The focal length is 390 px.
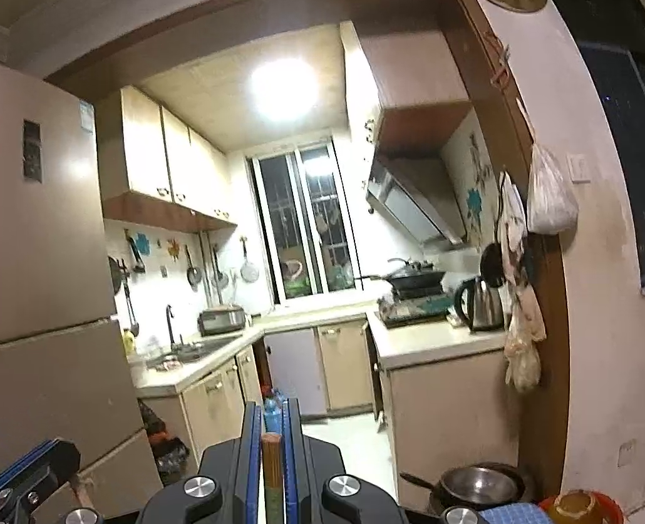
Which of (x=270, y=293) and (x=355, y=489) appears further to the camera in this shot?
(x=270, y=293)

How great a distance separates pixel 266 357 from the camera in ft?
9.298

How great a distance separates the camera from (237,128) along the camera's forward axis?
2876 millimetres

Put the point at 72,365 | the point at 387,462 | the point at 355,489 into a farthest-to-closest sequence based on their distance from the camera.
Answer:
1. the point at 387,462
2. the point at 72,365
3. the point at 355,489

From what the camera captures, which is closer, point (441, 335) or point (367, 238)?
point (441, 335)

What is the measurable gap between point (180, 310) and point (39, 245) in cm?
199.0

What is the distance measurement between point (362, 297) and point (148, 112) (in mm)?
2182

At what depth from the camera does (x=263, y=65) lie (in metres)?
2.049

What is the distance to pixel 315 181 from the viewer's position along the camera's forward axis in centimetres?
343.3

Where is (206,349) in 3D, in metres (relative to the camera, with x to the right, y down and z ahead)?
(-0.696, 0.520, 2.206)

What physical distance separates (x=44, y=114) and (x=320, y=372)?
2.483 meters

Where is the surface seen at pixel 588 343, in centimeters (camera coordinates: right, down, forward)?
(85.8, 22.0, 99.5)

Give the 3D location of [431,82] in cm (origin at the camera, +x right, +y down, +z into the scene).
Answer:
(43.6, -70.1, 134.6)

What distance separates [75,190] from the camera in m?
0.908

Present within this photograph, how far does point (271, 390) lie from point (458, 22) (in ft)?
8.541

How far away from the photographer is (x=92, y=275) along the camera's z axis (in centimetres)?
92.9

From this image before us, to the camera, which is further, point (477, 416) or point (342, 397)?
point (342, 397)

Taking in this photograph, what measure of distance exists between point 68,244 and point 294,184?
106.05 inches

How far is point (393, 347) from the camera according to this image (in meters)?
1.462

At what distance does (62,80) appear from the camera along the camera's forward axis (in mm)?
1192

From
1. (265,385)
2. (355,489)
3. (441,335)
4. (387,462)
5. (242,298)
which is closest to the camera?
(355,489)

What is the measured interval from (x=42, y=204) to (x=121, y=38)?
2.701ft

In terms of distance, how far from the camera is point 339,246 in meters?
3.419
